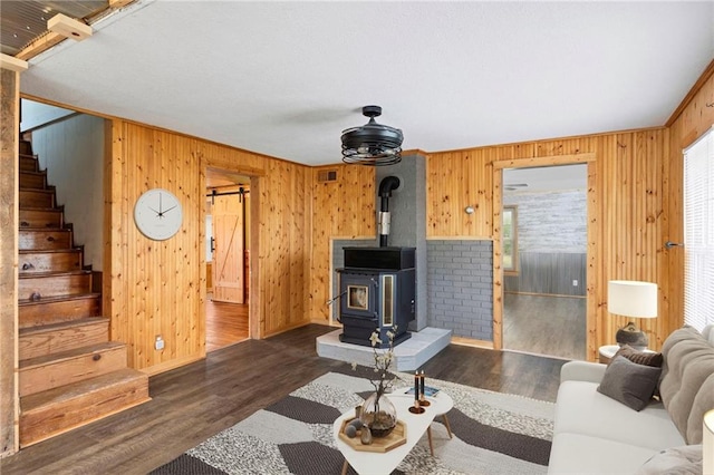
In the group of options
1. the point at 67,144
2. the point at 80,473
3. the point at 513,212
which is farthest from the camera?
the point at 513,212

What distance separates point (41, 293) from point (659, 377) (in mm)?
4905

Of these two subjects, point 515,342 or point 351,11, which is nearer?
point 351,11

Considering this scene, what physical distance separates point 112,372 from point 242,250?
15.2 feet

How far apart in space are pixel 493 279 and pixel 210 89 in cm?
392

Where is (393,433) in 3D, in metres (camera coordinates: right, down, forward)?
(0.20, 1.07, 2.05)

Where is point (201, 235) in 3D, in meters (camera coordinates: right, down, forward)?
(-1.85, -0.02, 4.48)

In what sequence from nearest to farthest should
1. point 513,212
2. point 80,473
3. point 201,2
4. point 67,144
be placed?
point 201,2 → point 80,473 → point 67,144 → point 513,212

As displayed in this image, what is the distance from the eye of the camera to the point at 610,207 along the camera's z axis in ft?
13.9

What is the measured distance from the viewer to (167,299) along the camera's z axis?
4.12 metres

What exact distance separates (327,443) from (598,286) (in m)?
3.49

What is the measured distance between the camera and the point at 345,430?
2.06 metres

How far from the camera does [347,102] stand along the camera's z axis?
319cm

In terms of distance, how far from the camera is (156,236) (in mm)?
3986

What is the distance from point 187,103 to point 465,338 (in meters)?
4.27

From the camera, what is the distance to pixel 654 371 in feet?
7.37

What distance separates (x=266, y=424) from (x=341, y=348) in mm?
1660

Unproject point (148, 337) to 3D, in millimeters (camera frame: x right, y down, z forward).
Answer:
(-2172, 1042, 3934)

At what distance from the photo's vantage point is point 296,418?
9.71ft

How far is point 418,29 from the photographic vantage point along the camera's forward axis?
6.84ft

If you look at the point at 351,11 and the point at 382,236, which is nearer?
the point at 351,11

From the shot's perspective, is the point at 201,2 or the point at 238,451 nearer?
the point at 201,2

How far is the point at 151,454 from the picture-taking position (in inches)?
98.5
